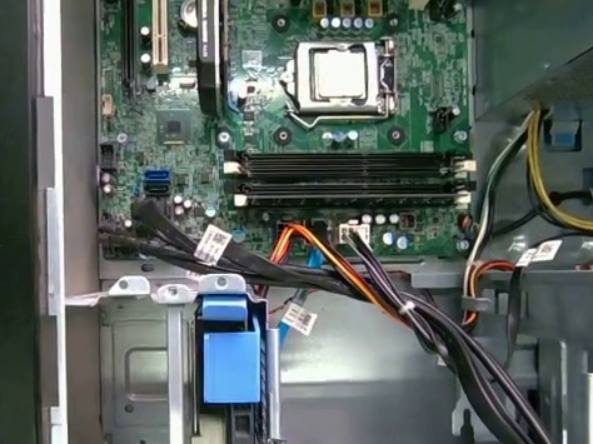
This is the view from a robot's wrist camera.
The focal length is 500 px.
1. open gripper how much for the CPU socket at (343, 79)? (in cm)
Something like 4.7 cm.
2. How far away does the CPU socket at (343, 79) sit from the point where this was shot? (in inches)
Roughly 12.6 in.
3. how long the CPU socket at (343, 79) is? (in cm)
It's about 7.3 cm long.
